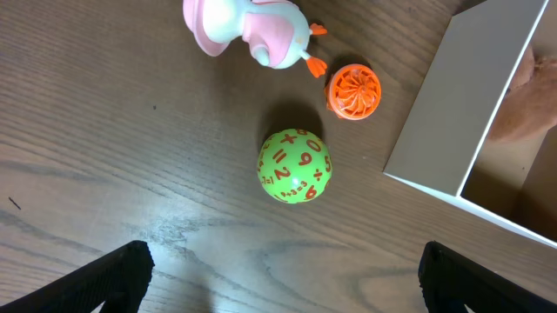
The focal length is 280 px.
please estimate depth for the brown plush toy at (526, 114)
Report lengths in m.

I'd estimate 0.239 m.

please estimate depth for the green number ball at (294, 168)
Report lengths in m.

I'd estimate 0.221 m.

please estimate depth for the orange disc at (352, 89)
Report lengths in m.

I'd estimate 0.262 m.

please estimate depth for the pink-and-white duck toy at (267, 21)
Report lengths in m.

I'd estimate 0.219 m.

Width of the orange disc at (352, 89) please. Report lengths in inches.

I'd put it at 2.0 in.

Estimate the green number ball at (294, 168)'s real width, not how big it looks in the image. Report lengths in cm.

Approximately 6.1 cm.

